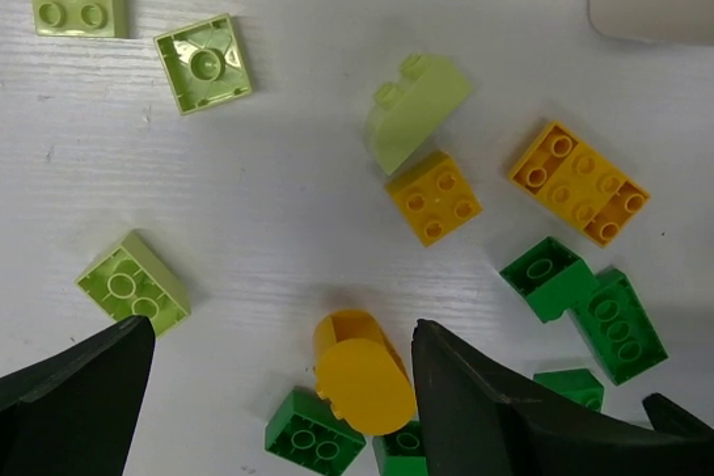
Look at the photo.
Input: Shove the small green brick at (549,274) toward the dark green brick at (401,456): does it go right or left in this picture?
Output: Left
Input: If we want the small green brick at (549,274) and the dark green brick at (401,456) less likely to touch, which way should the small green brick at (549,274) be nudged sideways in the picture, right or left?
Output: Right
